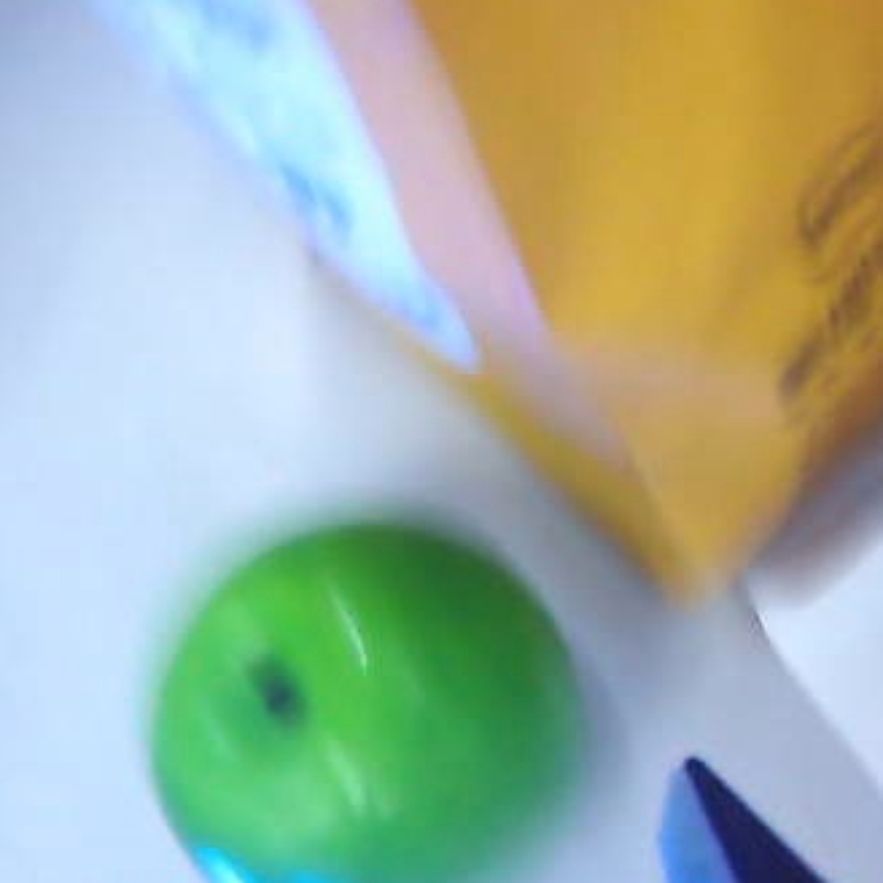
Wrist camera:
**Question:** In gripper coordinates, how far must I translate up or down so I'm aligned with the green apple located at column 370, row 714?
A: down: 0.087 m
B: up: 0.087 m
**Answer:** A

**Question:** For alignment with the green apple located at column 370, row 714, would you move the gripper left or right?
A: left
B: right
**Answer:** B

